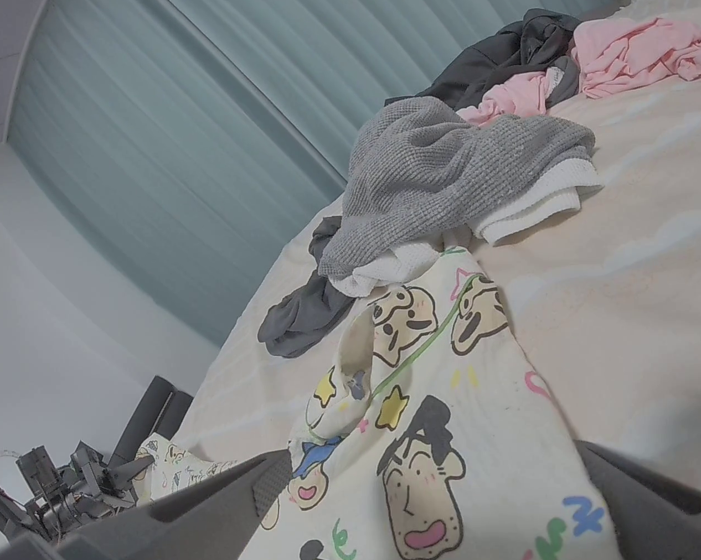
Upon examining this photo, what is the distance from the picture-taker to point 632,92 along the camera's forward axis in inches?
6.33

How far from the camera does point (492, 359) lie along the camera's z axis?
0.095 m

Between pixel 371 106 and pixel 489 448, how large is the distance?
1338 millimetres

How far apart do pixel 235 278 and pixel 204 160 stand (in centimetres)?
73.7

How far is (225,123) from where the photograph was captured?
1.304 meters

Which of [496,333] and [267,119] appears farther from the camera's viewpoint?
[267,119]

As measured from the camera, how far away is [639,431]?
4.5cm

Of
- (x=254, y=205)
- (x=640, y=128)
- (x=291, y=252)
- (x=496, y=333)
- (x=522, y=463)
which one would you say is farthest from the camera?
(x=254, y=205)

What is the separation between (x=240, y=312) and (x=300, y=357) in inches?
74.51

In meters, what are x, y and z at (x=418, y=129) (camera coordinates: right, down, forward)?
(0.045, -0.111, 0.195)

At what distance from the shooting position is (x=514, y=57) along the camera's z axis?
0.932 ft

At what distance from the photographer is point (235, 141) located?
53.18 inches

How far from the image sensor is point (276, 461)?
0.086 m

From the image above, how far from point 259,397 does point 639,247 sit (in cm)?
34.1

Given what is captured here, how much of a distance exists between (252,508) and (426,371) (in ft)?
0.274

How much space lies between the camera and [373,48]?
101.8 cm

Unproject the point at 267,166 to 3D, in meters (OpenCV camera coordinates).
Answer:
(-0.421, -0.556, 1.403)

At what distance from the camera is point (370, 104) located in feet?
3.750

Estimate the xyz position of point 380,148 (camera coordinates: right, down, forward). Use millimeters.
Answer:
(21, -104, 218)

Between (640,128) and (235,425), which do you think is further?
(235,425)

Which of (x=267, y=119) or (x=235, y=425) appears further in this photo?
(x=267, y=119)

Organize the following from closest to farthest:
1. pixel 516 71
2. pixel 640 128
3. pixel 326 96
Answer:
pixel 640 128 < pixel 516 71 < pixel 326 96

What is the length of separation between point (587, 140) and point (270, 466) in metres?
0.252
